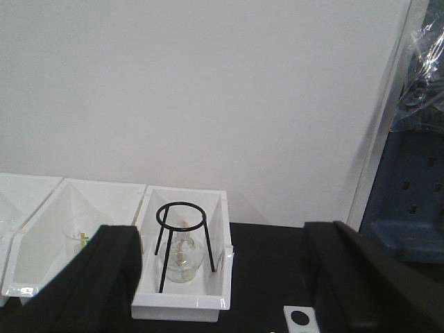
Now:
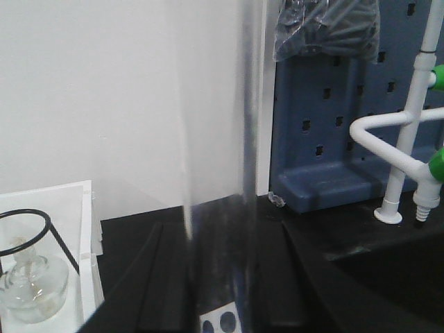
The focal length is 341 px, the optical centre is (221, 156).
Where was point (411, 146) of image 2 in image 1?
out of view
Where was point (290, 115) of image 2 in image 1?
[392, 174]
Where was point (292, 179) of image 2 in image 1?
[383, 228]
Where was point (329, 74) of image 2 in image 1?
[436, 147]
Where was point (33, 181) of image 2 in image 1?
[182, 182]
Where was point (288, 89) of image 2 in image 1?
[396, 152]
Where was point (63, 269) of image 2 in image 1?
[201, 252]
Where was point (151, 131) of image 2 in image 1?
[273, 163]
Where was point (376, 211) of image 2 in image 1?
out of view
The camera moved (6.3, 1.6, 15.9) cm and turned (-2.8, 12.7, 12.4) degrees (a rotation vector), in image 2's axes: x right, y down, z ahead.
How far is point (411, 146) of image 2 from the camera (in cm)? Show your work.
In image 1: out of view, so can't triangulate
Depth by eye ~ 50.3 cm
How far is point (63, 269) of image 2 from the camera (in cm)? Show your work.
In image 1: (201, 252)
Lens distortion: small
Corrected for the turn = (201, 252) rotated by (2.8, -12.7, -12.4) degrees = (144, 247)
Disparity in x = 144 - 63 = 81 px
Pixels from centre = 144 - 221 = -77 px
Depth = (focal length * move right - pixels from centre * move ahead) / disparity = (341 * 6.3 - (-77) * 15.9) / 81 = (2148.3 - (-1224.3)) / 81 = 3372.6 / 81 = 41.6 cm
